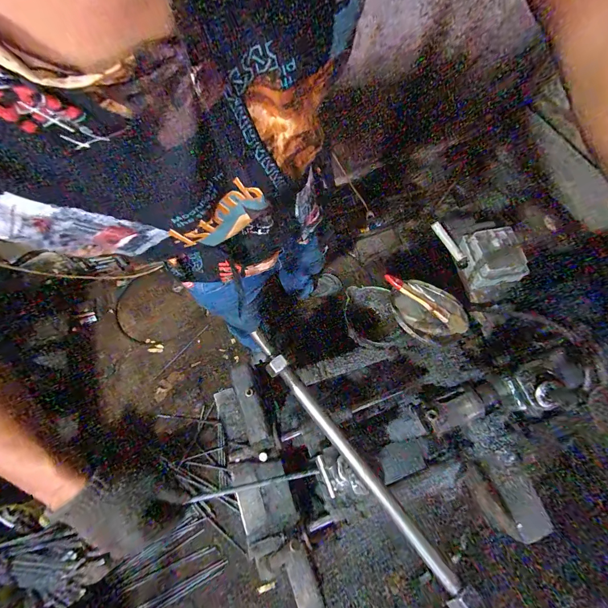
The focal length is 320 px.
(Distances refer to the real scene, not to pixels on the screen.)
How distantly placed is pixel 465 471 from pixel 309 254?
495 millimetres

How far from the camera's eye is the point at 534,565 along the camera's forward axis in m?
0.48

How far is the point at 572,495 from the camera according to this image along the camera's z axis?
0.47m

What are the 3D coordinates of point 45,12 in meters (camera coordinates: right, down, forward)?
(-0.120, -0.136, 0.147)

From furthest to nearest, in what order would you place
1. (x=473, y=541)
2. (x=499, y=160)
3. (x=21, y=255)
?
(x=473, y=541)
(x=499, y=160)
(x=21, y=255)

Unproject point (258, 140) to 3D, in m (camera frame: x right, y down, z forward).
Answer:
(-0.038, -0.138, 0.268)

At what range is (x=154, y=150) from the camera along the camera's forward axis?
23.0cm

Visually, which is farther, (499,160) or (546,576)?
(546,576)

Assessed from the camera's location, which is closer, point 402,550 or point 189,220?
point 189,220

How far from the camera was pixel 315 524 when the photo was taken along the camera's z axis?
1.640 feet

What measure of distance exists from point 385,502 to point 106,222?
0.39 m

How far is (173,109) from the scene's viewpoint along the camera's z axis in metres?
0.21

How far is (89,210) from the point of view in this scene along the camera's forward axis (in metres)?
0.25

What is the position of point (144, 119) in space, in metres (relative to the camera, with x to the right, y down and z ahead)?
(-0.104, -0.120, 0.206)

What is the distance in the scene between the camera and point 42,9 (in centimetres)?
14.6

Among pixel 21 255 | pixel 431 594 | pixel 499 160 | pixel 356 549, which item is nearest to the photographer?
pixel 21 255

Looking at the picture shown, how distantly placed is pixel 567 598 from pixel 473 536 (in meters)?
0.12

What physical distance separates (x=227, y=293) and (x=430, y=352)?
0.40 meters

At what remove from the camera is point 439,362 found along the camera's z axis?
0.59 meters

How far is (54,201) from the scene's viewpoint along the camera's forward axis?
234 millimetres

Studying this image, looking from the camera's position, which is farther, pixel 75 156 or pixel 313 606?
pixel 313 606

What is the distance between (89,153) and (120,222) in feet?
0.25

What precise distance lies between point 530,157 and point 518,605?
62.4 centimetres
